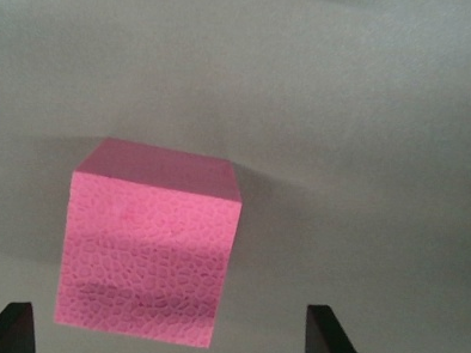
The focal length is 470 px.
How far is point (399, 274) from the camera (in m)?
0.232
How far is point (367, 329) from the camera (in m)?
0.239
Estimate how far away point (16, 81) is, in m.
0.208
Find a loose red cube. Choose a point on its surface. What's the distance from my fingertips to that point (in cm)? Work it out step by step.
Where the fingertips would meet: at (169, 331), depth ≈ 16.4 cm
Loose red cube: at (147, 247), depth ≈ 16.2 cm
Forward = object depth − fingertip depth = 16.2 − 16.4 = -0.2 cm
Right of the fingertips ≈ -0.8 cm
Down from the fingertips ≈ -3.0 cm
Straight-line distance = √(forward² + right² + down²) = √((-0.2)² + (-0.8)² + (-3.0)²) = 3.1 cm
